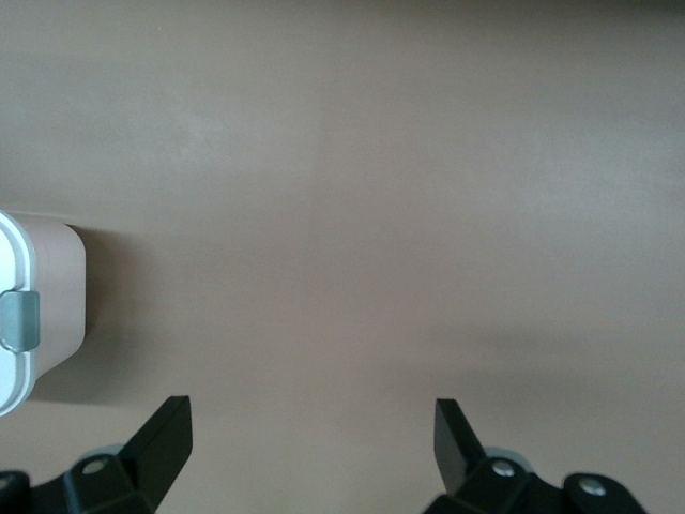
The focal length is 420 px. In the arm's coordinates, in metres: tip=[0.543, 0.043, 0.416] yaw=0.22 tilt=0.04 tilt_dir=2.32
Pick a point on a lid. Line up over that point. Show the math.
Lid: at (19, 323)
Where the gripper would land: (341, 277)
Error right in the picture ≈ -0.332 m
Error up in the picture ≈ -0.025 m
Picture right, in the arm's axes = (cos(yaw), sin(yaw)) = (cos(0.22), sin(0.22)) = (0.976, 0.218)
Picture up, in the arm's axes = (-sin(yaw), cos(yaw)) = (-0.218, 0.976)
Move = error right · picture right + error up · picture up = -0.332 · (0.976, 0.218) + (-0.025) · (-0.218, 0.976) = (-0.319, -0.097) m
Target = tip + move = (0.543, 0.043) + (-0.319, -0.097) = (0.224, -0.054) m
Length of the move = √((-0.319)² + (-0.097)²) = 0.333 m
Lined up before the move (within 0.02 m)? 0.333 ≥ 0.02, so no
